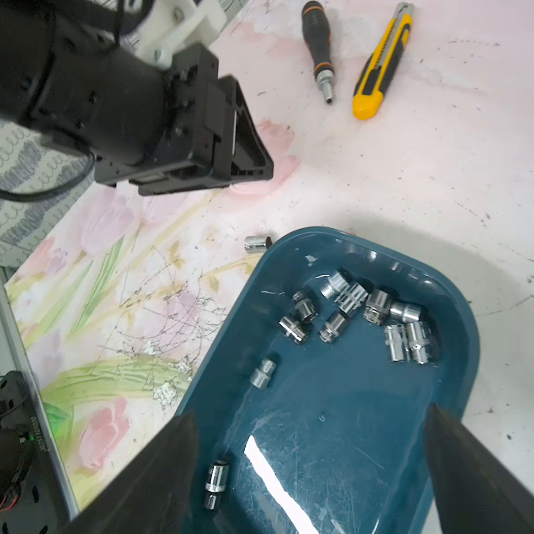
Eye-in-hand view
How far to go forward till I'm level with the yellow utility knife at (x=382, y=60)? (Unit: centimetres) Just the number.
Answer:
34.6
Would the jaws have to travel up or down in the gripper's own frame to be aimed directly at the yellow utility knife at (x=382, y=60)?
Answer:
up
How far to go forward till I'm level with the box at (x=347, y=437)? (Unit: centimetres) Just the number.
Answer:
9.3
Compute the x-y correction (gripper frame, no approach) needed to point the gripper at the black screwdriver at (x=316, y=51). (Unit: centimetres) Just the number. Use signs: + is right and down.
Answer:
(+0.9, -12.7)
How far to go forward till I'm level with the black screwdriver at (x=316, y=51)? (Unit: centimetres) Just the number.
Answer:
38.6
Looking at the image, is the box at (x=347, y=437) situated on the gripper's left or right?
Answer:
right
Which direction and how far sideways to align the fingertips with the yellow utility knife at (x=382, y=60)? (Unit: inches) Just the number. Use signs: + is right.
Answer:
+3.3
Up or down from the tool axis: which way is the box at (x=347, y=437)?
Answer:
down
